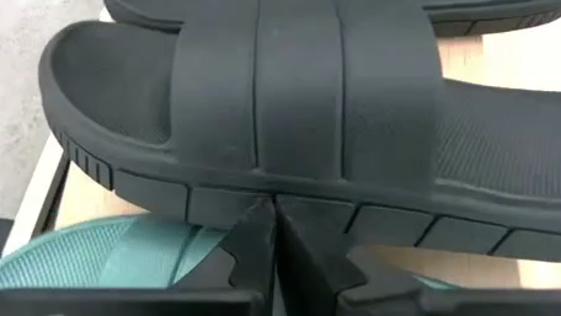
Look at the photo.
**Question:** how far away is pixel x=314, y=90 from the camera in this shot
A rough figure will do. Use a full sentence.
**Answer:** By my estimate, pixel x=314, y=90 is 12 centimetres from the camera.

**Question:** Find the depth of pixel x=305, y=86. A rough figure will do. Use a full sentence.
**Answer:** Along the camera's viewing axis, pixel x=305, y=86 is 12 centimetres out.

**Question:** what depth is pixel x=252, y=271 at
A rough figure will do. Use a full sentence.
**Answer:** By my estimate, pixel x=252, y=271 is 6 centimetres from the camera.

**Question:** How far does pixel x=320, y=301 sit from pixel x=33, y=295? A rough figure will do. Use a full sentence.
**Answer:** The distance from pixel x=33, y=295 to pixel x=320, y=301 is 5 centimetres.

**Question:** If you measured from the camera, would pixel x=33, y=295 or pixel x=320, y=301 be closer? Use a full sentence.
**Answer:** From the camera's viewpoint, the closer of pixel x=33, y=295 and pixel x=320, y=301 is pixel x=33, y=295.

